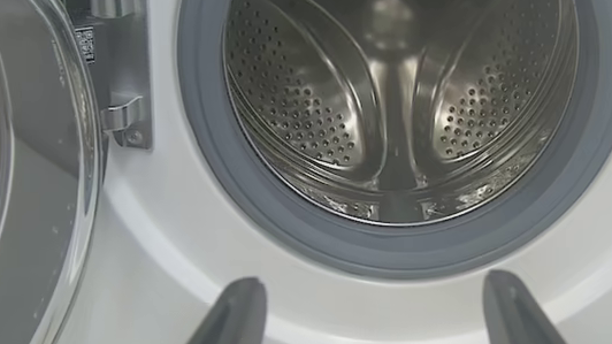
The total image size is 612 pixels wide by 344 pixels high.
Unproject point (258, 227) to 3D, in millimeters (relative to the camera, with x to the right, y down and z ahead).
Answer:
(-37, 47, 476)

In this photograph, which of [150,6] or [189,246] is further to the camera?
[189,246]

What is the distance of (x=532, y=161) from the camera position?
18.07 inches

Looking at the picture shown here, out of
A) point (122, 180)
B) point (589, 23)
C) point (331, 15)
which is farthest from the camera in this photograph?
point (331, 15)

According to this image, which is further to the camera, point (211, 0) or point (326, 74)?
point (326, 74)

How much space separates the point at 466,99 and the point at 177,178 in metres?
0.431

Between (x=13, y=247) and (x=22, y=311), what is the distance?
36mm

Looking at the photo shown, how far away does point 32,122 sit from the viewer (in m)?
0.282

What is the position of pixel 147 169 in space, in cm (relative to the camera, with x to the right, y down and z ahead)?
(-11.9, 0.0, 46.2)

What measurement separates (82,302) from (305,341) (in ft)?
0.617

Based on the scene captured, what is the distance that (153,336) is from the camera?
0.501 metres

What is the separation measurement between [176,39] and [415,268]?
0.259 metres

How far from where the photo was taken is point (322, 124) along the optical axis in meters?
0.776

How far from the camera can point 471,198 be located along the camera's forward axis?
1.591ft

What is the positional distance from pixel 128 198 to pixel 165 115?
0.075m

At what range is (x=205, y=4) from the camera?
1.343 feet

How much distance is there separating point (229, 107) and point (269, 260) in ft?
0.435

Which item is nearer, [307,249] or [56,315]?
[56,315]

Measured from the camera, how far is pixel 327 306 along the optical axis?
19.59 inches

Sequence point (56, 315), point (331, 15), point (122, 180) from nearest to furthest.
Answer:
point (56, 315), point (122, 180), point (331, 15)

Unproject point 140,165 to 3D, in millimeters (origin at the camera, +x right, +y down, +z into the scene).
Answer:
(-124, -3, 461)

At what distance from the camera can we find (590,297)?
45.3 centimetres

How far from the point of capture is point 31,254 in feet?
0.951
